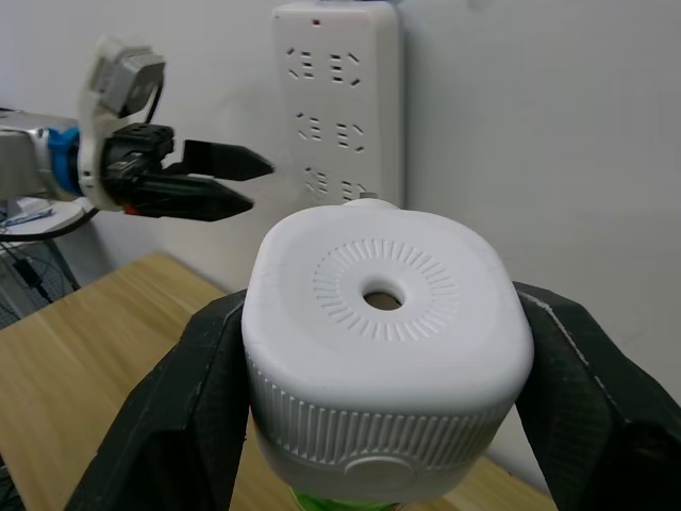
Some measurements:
Q: Taking pixel 213,393 as the reference, how far behind it is pixel 403,119 in depth? In cm, please.
A: 20.6
Q: Can you tell how far pixel 215,276 is from the camera? In cm, please.
A: 64.5
Q: From pixel 470,356, how far is pixel 403,119? In cm, please.
A: 22.8
Q: Is pixel 513,373 nearer to the point the photo was taken from than pixel 158,291? Return a boolean.
A: true
Q: please estimate depth for pixel 470,356
In cm, please.
A: 7.0
Q: How far away does pixel 407,431 sit from the point where this was shot? In cm, please.
A: 6.8
